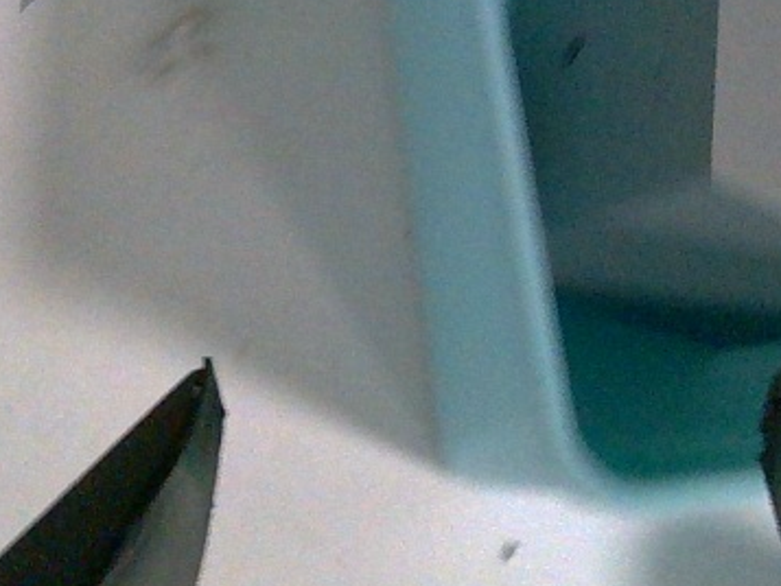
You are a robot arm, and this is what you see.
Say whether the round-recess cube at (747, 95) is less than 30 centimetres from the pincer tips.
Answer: yes
